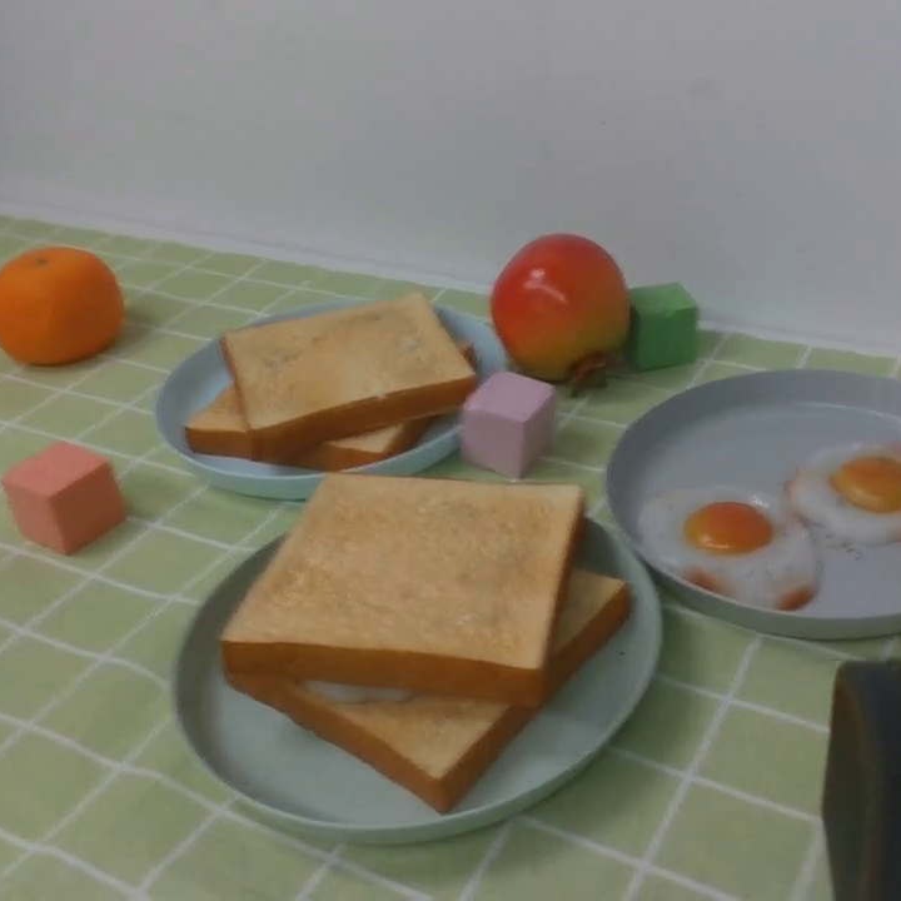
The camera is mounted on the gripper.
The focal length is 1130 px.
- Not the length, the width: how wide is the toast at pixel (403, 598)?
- 0.116 m
